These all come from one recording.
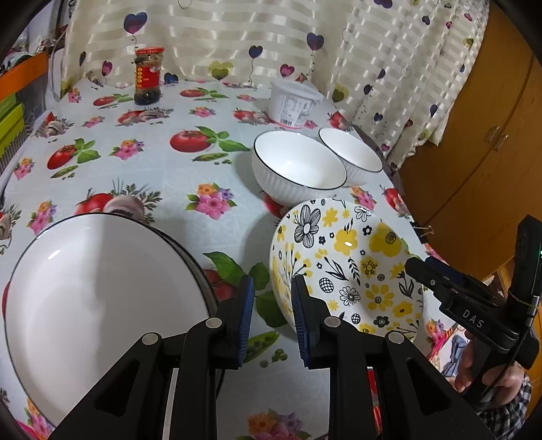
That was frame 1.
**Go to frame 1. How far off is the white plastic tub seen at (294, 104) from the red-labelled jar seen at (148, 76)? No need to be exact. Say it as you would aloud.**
Thirty-two centimetres.

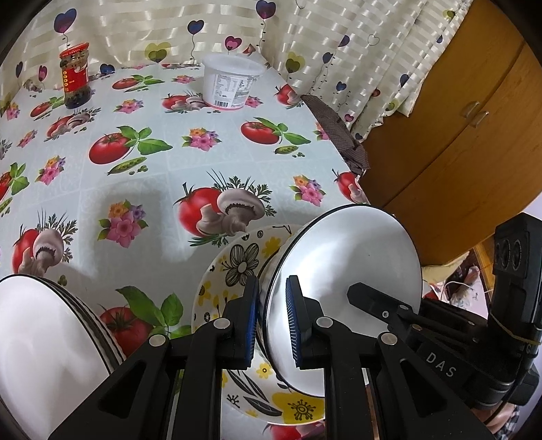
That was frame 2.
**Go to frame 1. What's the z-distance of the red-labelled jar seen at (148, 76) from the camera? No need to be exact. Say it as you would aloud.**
Thirty-one centimetres.

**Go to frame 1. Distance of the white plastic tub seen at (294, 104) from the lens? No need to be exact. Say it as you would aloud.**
Thirty-eight centimetres.

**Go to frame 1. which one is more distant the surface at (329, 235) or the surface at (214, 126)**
The surface at (214, 126).

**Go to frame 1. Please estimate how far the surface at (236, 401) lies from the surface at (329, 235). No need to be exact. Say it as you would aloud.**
Twenty centimetres.

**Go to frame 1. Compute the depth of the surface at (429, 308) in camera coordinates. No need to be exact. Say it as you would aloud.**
Twenty-three centimetres.

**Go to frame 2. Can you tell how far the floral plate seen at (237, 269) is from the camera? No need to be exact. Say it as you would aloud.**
Eighteen centimetres.

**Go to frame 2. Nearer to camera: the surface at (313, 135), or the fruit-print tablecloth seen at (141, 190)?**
The fruit-print tablecloth seen at (141, 190).

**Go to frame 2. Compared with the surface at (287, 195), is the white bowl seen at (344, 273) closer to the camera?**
Yep.

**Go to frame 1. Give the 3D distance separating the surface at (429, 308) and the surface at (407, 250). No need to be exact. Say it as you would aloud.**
Twelve centimetres.

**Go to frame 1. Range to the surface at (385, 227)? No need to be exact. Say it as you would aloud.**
Twenty-three centimetres.

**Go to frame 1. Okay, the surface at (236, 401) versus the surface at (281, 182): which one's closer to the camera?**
The surface at (236, 401).

